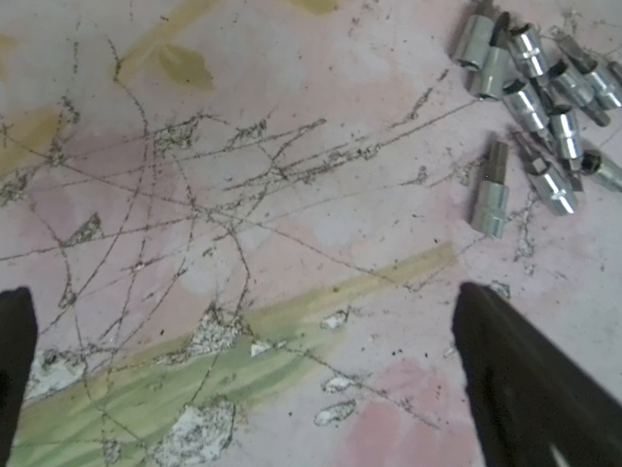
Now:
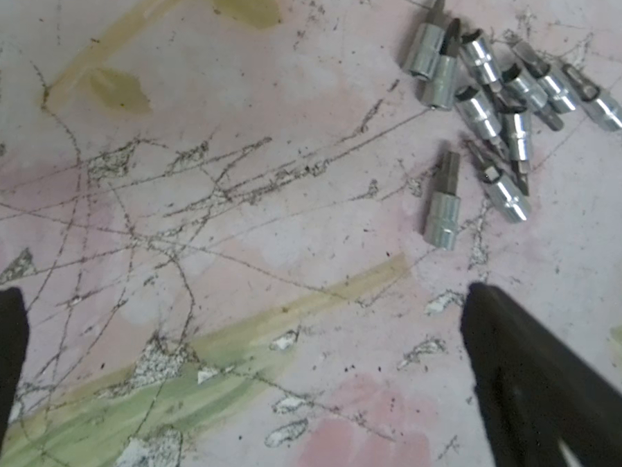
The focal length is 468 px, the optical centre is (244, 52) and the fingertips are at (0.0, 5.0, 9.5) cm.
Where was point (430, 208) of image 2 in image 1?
[478, 197]
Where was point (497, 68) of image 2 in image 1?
[544, 63]
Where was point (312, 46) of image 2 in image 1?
[366, 33]
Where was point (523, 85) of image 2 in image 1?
[570, 80]
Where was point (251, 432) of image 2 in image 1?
[301, 409]
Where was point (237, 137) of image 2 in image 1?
[294, 117]
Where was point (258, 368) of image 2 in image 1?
[309, 346]
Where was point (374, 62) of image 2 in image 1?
[424, 51]
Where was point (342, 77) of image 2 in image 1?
[394, 65]
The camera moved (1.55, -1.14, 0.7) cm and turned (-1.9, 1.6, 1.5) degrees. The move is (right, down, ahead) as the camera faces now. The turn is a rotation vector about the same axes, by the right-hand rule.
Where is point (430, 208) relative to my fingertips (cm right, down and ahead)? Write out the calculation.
In image 1: (478, 197)
Lens distortion: small
Without the rotation = (478, 197) rotated by (1.9, -1.6, -1.5) degrees = (463, 173)
Disparity in y = 173 - 208 = -35 px
Pixels from centre = 173 - 52 = 121 px
Depth = (focal length · move down - pixels from centre · move ahead) / disparity = (468 · (-1.14) - 121 · 0.7) / (-35) = (-533.52 - 84.7) / (-35) = -618.22 / (-35) = 17.7 cm
Right of the camera ≈ 7.0 cm
Down from the camera ≈ 5.5 cm
From the fingertips = (right, down, depth) - fingertips = (7.0, 5.5, 17.7) - (0.0, 5.0, 9.5) = (7.0, 0.5, 8.2) cm
Is that point where the fingertips would close? no
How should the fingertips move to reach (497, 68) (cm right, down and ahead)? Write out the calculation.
In image 1: (544, 63)
Lens distortion: small
Without the rotation = (544, 63) rotated by (1.9, -1.6, -1.5) degrees = (526, 40)
Disparity in x = 526 - 497 = 29 px
Pixels from centre = 526 - 244 = 282 px
Depth = (focal length · move right - pixels from centre · move ahead) / disparity = (468 · 1.55 - 282 · 0.7) / 29 = (725.4 - 197.4) / 29 = 528 / 29 = 18.2 cm
Right of the camera = (x - centre x) · depth / focal length = (497 - 244) · 18.2 / 468 = 9.8 cm
Down from the camera = (y - centre y) · depth / focal length = (68 - 52) · 18.2 / 468 = 0.6 cm
From the fingertips = (right, down, depth) - fingertips = (9.8, 0.6, 18.2) - (0.0, 5.0, 9.5) = (9.8, -4.4, 8.7) cm
Is that point where the fingertips would close? no
